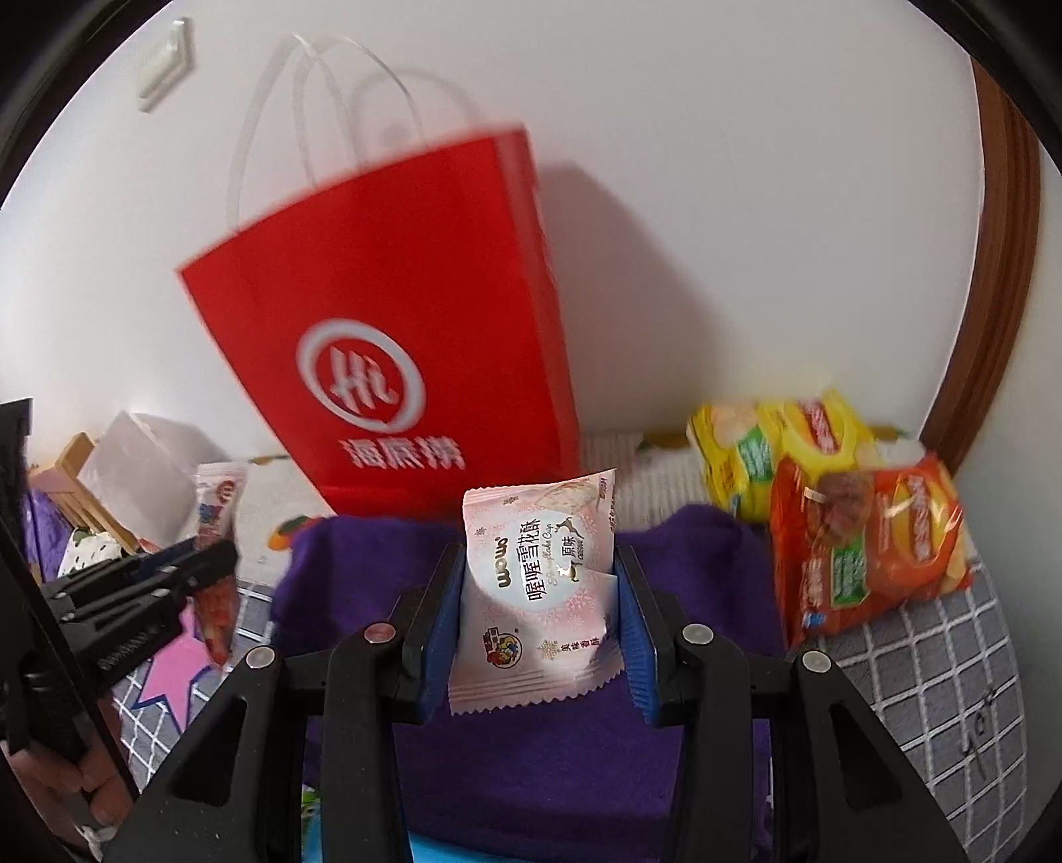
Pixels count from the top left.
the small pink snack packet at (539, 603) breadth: 1.6 inches
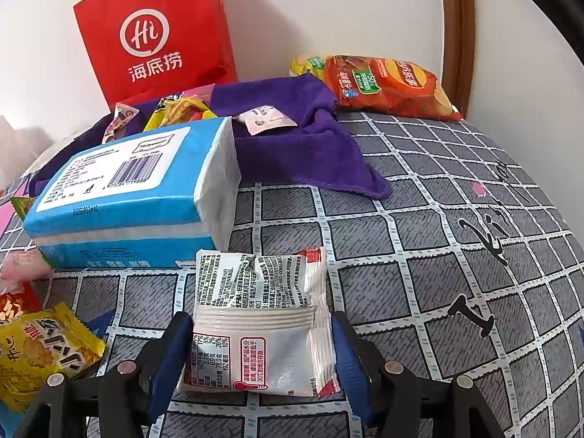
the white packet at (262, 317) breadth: 2.3 inches
